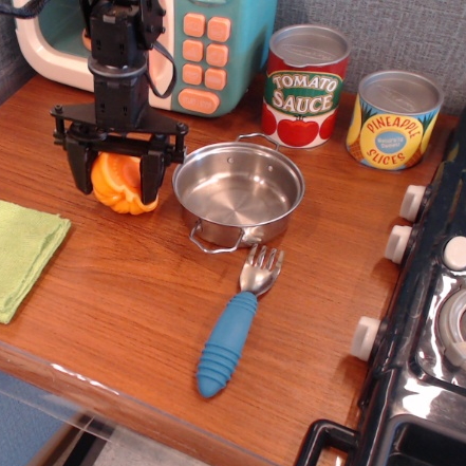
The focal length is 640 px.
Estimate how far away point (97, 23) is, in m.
0.410
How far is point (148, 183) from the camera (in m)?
0.481
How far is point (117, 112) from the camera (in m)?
0.449
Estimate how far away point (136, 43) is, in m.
0.421
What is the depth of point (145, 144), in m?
0.476
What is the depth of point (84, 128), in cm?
48.2
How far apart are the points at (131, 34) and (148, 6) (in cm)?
2.0
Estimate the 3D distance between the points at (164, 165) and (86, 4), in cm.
12.5
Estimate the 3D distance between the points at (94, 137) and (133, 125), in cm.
3.9
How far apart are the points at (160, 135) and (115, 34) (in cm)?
8.6
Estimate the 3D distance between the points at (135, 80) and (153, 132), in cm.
3.9
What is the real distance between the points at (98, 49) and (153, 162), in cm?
8.9
